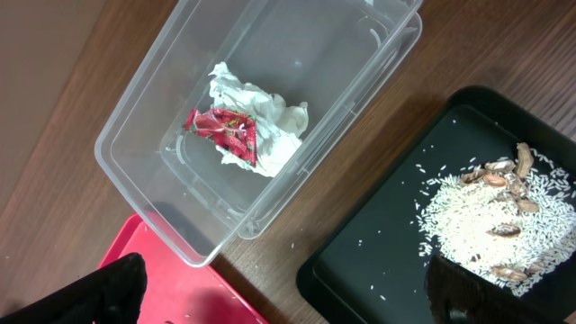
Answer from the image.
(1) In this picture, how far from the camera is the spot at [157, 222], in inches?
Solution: About 11.5 in from the camera.
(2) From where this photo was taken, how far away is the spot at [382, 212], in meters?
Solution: 0.317 m from the camera.
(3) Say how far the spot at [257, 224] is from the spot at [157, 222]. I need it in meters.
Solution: I'd say 0.119 m.
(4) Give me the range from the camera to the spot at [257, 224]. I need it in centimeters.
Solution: The spot at [257, 224] sits about 36.2 cm away.
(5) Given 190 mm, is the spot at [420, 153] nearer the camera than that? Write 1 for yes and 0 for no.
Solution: 0
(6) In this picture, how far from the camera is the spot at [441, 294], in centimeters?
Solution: That's 8.6 cm.
